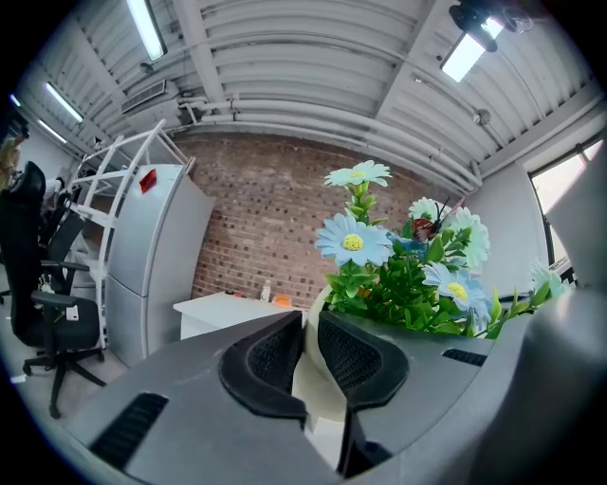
Query: Could you check if pixel (316, 252) is closer to the camera than 1m? (yes/no)
Result: No.
Query: What distance separates pixel (316, 252) from pixel (214, 253) in meters? A rough figure will do. Leave out the unit.
Result: 0.9
Query: Tell me whether pixel (214, 253) is closer to the camera than pixel (407, 206). (yes/no)
Result: Yes.
Query: If I drew a straight line from pixel (273, 297) to pixel (407, 206), how long would it be in meters? A rough figure will do. Leave out the unit.
Result: 1.7
Query: Depth to pixel (273, 297), please. Measure in meters. A rough figure will do. Leave out the unit.
Result: 1.1
